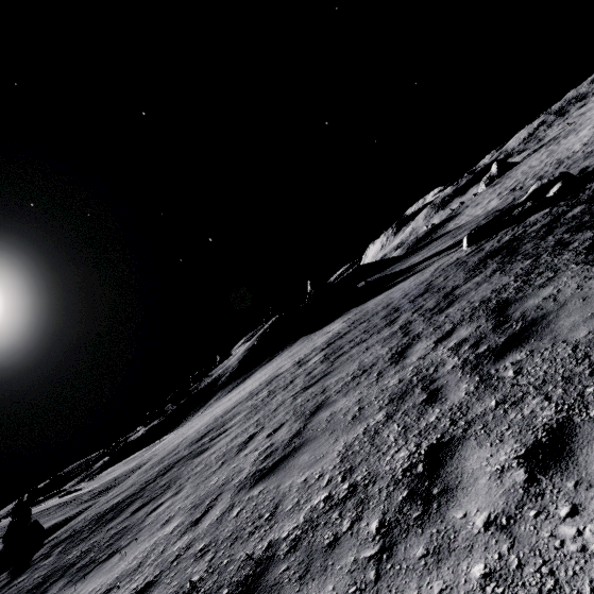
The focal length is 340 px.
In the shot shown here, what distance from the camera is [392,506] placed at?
3.05m

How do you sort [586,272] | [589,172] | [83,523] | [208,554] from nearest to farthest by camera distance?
[208,554], [586,272], [83,523], [589,172]

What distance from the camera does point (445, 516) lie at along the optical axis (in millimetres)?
2577

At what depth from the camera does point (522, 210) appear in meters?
16.2

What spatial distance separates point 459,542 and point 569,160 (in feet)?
165

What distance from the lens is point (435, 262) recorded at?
66.7ft

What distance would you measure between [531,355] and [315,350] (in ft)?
40.2

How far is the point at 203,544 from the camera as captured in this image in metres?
4.59

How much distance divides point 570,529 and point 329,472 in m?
2.81

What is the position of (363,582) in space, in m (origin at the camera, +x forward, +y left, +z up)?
(2.49, -0.50, -2.11)

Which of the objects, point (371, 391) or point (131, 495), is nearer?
point (371, 391)

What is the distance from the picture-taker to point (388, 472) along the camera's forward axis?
3.56 meters

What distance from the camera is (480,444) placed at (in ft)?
10.1

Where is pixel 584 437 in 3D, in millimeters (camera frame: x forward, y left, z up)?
(2458, -2170, -1060)

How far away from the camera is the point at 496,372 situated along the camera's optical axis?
4105mm

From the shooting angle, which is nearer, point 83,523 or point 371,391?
point 371,391

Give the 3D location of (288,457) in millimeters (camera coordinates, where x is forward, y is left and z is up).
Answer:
(5633, 128, -2662)

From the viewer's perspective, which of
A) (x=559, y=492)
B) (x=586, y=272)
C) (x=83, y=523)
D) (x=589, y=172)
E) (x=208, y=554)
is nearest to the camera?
(x=559, y=492)

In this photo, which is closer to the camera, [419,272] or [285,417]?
[285,417]

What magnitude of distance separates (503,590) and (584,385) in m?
2.01

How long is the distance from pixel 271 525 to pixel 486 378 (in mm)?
3127

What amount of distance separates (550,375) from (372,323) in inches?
387

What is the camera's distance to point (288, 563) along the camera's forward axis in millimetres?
3196
